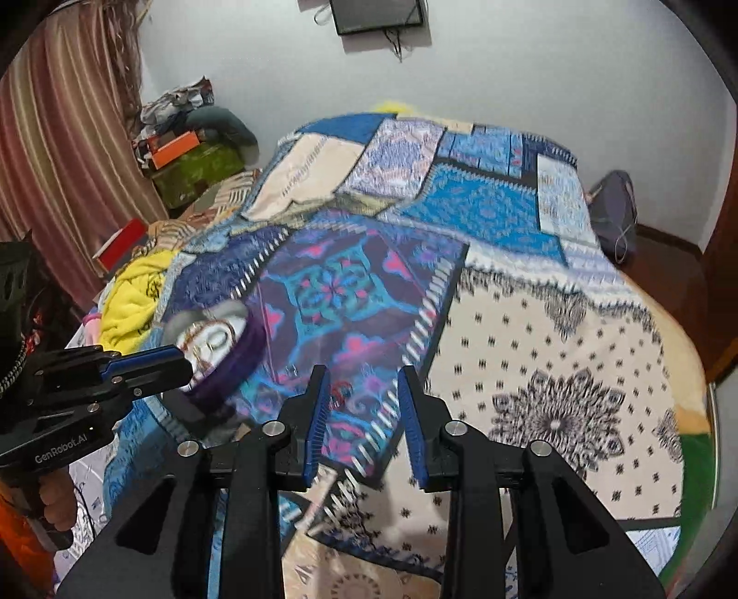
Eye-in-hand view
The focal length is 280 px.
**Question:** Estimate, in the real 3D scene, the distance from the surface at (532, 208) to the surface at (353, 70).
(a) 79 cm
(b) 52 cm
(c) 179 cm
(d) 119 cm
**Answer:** d

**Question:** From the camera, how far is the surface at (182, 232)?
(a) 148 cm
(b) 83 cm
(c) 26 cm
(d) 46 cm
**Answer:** b

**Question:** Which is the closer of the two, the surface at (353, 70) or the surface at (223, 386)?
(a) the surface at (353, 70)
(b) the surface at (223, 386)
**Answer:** b

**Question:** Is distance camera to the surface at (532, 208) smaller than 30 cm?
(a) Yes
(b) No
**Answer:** b

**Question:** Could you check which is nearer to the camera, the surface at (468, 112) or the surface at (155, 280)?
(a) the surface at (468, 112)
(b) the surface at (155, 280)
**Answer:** b

